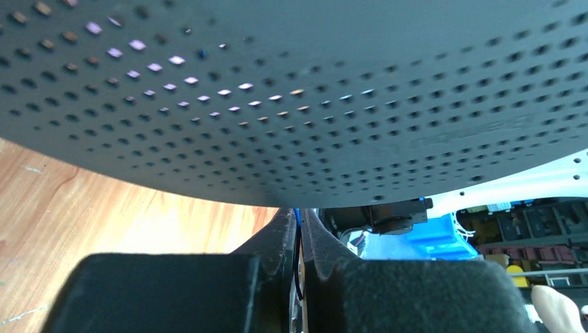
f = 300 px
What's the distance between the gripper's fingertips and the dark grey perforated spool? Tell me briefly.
Around 0.093m to the dark grey perforated spool.

